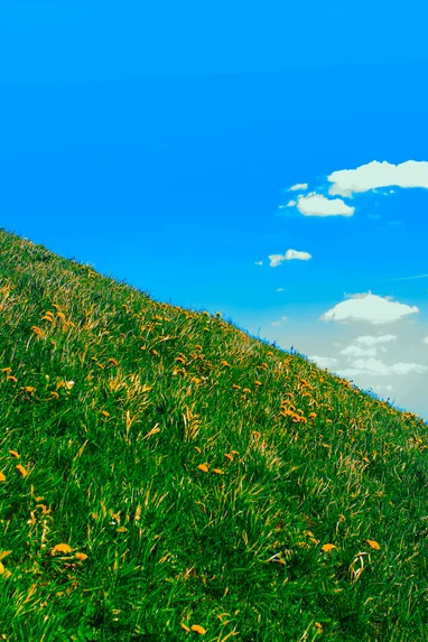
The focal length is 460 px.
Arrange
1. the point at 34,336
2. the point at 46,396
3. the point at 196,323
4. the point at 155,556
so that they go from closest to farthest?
1. the point at 155,556
2. the point at 46,396
3. the point at 34,336
4. the point at 196,323

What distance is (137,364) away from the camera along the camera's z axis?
6824 millimetres

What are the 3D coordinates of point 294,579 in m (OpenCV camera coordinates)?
(0.66, 2.15, 3.77)

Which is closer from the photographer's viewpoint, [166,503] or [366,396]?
[166,503]

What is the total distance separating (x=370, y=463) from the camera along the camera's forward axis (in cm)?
717

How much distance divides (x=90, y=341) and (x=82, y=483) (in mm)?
2996

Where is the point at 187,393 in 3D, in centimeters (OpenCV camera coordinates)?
(-34, 95, 595)

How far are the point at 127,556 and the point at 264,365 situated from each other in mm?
5680

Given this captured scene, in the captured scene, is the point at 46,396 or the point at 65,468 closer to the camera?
the point at 65,468

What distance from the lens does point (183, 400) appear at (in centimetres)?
558

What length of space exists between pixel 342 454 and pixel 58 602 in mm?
4426

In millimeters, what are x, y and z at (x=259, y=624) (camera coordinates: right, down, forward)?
(318, 2129, 3189)

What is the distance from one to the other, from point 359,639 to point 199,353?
199 inches

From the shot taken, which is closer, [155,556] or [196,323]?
[155,556]

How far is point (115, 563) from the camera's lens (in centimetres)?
311

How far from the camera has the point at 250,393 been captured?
24.1ft

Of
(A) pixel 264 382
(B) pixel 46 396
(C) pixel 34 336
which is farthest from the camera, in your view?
(A) pixel 264 382

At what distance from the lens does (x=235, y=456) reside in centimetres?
499

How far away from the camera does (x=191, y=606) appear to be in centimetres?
318

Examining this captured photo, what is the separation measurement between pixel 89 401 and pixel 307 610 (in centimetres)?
285

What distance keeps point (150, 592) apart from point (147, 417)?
2.23m

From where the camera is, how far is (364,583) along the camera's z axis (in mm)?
3978

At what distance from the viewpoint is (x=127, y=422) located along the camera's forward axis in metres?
4.86
